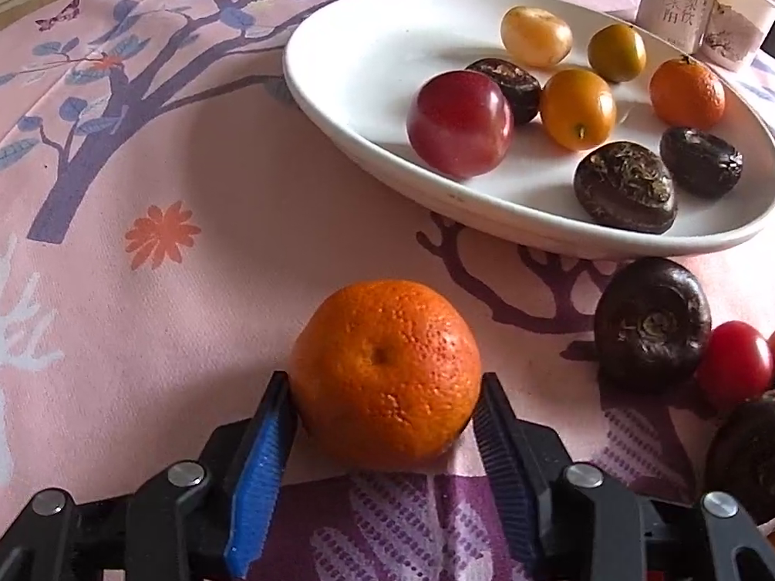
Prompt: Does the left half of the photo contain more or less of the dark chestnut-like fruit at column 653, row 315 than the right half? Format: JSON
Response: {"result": "less"}

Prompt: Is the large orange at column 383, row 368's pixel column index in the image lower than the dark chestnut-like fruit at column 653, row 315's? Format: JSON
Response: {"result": "yes"}

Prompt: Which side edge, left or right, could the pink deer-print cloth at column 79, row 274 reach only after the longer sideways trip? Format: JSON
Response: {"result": "right"}

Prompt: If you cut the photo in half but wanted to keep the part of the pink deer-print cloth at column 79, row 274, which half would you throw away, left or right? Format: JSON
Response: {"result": "right"}

